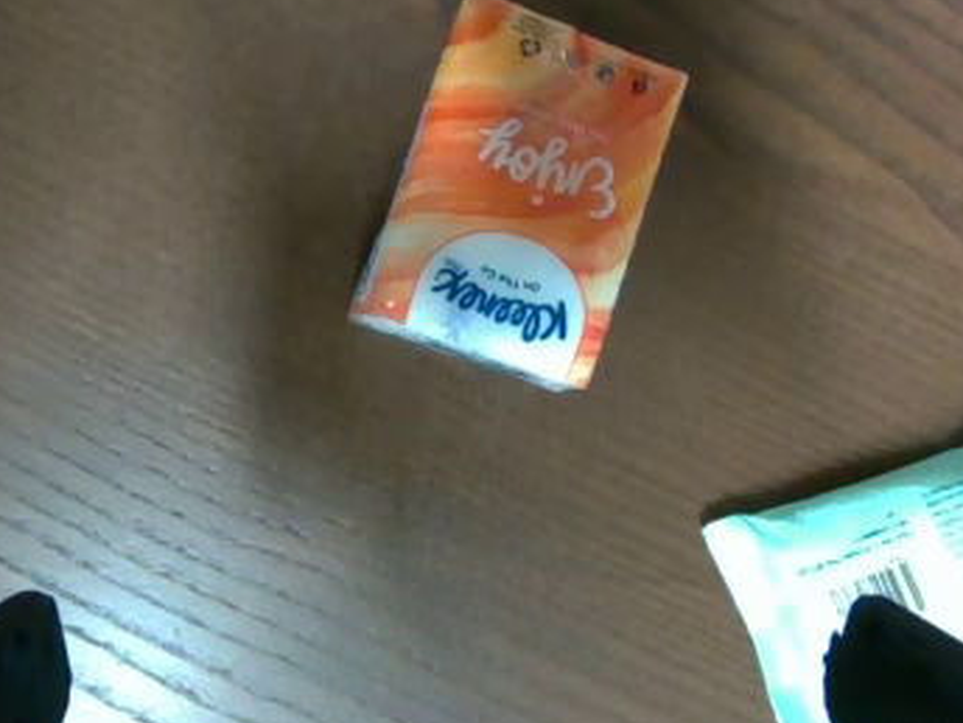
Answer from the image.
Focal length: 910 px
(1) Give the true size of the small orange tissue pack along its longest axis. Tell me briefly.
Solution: Best guess, 7.3 centimetres.
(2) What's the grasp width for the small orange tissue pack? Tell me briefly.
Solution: 5.1 centimetres or so.
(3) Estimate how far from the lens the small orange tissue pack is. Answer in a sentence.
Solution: The depth is 19.3 centimetres.
